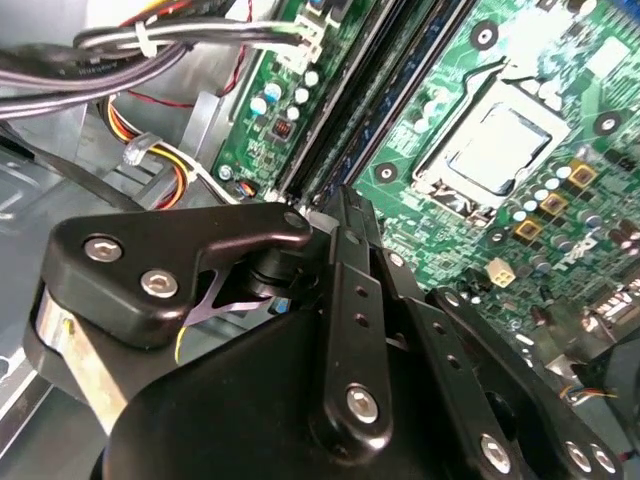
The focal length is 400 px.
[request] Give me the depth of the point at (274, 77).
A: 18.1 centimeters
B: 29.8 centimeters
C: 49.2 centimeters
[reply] A: 18.1 centimeters
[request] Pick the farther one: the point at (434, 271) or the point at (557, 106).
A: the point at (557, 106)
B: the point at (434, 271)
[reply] B: the point at (434, 271)
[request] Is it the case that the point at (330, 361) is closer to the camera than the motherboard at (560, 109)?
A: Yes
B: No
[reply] A: Yes
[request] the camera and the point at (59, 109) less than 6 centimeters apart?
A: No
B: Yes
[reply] A: No
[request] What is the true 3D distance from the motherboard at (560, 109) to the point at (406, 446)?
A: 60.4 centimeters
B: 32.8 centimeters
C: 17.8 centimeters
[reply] C: 17.8 centimeters
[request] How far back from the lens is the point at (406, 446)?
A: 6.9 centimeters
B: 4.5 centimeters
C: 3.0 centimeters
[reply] A: 6.9 centimeters
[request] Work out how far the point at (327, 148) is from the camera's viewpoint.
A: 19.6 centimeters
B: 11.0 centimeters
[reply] A: 19.6 centimeters
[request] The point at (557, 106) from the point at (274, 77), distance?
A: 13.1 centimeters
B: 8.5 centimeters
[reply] A: 13.1 centimeters
